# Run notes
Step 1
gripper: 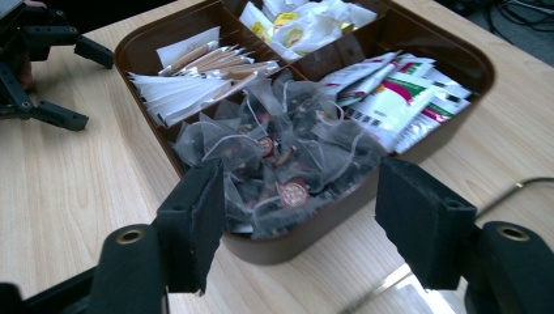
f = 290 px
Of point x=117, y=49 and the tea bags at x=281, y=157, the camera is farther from point x=117, y=49.
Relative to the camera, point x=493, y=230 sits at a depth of 6 cm.
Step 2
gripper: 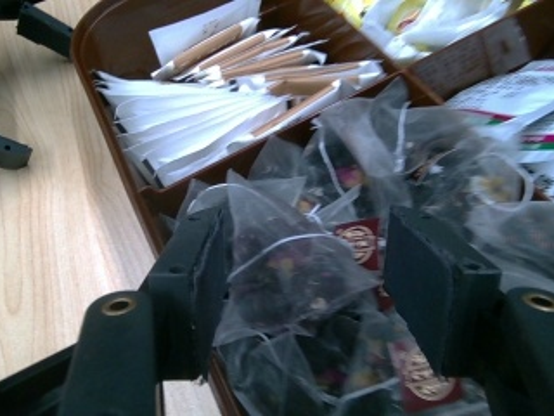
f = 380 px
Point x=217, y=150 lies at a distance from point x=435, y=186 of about 9 cm.
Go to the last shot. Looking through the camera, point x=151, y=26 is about 21 cm away.
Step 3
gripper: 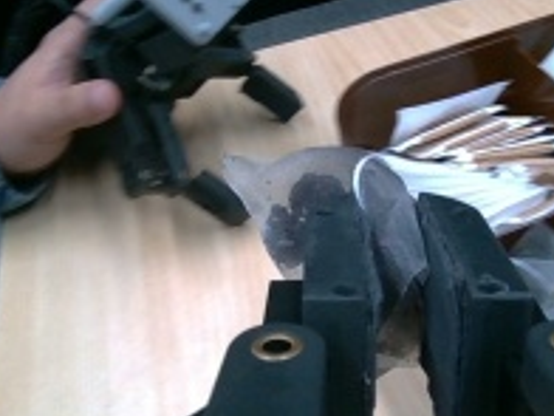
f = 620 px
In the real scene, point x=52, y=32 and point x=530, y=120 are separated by 27 cm, point to point.
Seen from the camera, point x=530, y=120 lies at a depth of 33 cm.
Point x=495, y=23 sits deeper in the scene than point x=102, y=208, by 7 cm.
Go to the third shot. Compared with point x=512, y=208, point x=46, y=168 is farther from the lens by 12 cm.
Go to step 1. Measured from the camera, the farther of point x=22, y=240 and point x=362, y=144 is point x=22, y=240.
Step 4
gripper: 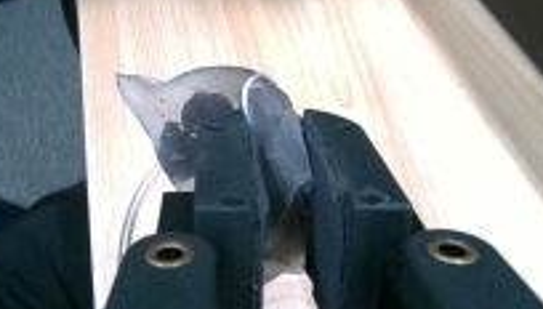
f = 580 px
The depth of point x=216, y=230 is 8 cm.
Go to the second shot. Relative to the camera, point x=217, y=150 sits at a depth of 16 cm.
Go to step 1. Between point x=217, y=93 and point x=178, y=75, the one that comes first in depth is point x=217, y=93.
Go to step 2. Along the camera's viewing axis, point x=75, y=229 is 21 cm out.
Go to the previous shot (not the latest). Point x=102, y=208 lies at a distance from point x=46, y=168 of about 4 cm.
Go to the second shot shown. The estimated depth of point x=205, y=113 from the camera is 16 cm.
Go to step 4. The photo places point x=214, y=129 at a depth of 11 cm.
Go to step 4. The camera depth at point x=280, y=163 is 11 cm.
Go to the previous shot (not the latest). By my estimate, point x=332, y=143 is 40 cm from the camera.
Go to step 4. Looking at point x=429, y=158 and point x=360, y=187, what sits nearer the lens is point x=360, y=187.
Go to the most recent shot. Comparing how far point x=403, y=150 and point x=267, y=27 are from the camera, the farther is point x=267, y=27.
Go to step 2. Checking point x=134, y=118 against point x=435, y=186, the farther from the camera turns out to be point x=134, y=118.
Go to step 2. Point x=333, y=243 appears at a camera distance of 12 cm.
